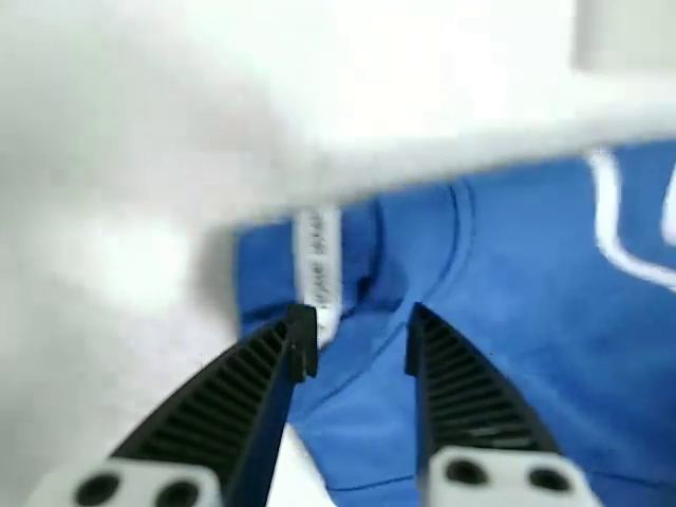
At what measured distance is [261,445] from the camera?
9.2 centimetres

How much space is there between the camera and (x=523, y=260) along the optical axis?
0.134 m

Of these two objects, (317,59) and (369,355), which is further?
(369,355)

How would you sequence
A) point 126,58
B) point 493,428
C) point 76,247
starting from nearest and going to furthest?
1. point 493,428
2. point 126,58
3. point 76,247

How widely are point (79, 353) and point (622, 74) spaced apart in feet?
0.582

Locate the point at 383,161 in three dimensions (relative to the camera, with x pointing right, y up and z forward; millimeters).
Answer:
(12, 24, 124)

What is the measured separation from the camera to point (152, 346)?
159 mm

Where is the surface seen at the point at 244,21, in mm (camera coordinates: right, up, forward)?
(-21, 51, 106)

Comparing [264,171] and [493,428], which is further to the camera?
[264,171]

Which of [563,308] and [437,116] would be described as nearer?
[437,116]

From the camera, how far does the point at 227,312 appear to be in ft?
0.496

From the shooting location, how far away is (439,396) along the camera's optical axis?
0.311ft

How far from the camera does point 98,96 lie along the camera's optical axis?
0.115m

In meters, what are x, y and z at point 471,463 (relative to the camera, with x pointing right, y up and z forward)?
(0.021, -0.033, 0.077)

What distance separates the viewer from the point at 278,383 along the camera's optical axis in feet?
0.350

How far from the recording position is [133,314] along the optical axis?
152 millimetres

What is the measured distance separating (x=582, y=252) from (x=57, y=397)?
18.0 cm

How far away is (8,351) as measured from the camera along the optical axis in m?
0.160

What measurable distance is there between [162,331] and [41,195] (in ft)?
0.176

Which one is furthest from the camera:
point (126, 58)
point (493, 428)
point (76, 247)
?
point (76, 247)

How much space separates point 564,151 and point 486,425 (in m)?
0.075

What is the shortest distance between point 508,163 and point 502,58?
0.087 ft
